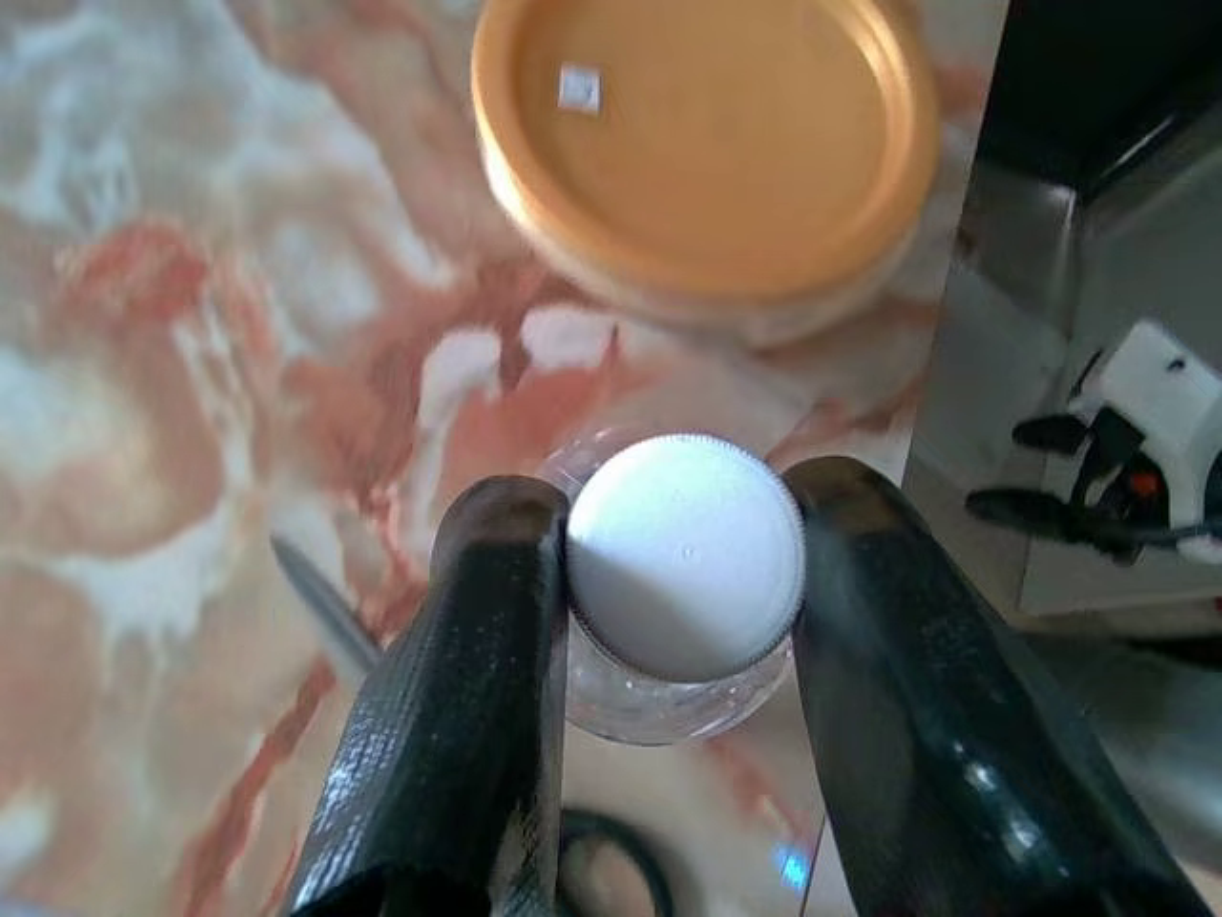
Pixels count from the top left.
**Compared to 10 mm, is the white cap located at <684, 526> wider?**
yes

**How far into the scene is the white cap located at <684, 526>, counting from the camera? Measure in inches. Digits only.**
3

